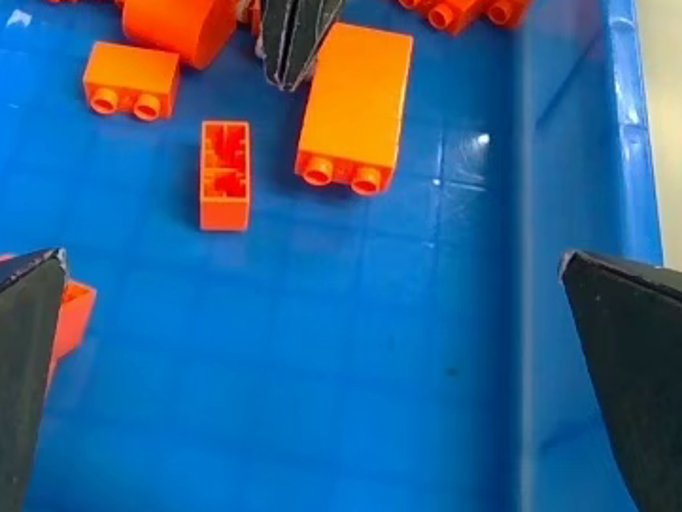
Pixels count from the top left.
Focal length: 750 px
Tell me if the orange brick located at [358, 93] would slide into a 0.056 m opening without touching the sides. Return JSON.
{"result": true}
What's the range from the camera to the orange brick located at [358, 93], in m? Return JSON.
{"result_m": 0.230}
